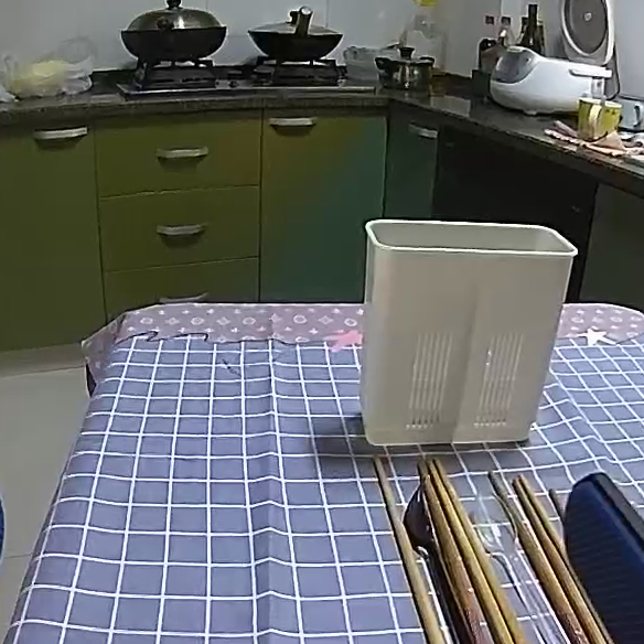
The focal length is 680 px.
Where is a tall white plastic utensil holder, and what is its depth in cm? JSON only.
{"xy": [461, 300], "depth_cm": 45.0}
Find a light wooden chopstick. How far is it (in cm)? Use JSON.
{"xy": [406, 548], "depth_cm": 39.7}
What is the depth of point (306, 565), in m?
0.39
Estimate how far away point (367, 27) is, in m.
2.43
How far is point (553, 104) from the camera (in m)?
1.66
